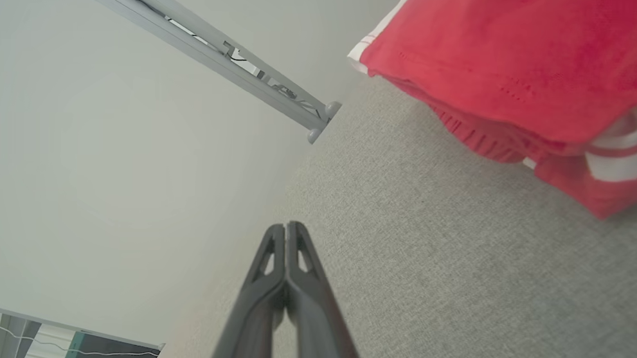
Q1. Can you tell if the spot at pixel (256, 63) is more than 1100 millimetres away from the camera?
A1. No.

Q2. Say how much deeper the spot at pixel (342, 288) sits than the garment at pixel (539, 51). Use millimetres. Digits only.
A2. 99

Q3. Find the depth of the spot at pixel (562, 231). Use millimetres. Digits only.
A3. 148

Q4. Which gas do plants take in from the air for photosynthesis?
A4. Carbon dioxide

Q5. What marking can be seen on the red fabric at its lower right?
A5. It has white stripes.

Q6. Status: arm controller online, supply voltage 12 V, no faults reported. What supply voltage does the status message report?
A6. 12 V

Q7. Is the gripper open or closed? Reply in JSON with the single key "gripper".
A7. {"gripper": "closed"}

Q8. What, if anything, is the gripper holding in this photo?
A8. The gripper isn't holding anything.

